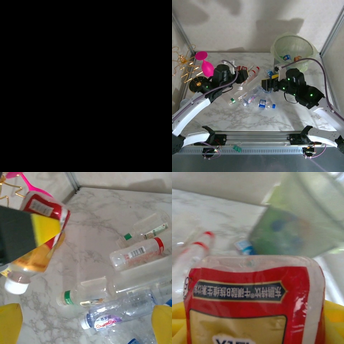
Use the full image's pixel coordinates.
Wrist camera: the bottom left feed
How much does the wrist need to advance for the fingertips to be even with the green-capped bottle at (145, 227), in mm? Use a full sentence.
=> The forward distance from the fingertips along the approach axis to the green-capped bottle at (145, 227) is 388 mm.
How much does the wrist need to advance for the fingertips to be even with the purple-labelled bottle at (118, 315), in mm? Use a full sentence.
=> The forward distance from the fingertips along the approach axis to the purple-labelled bottle at (118, 315) is 197 mm.
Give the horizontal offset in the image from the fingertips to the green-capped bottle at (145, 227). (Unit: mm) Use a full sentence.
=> To line the gripper up with the green-capped bottle at (145, 227), it needs to move 169 mm right.
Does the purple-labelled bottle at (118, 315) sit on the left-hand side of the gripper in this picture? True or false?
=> false
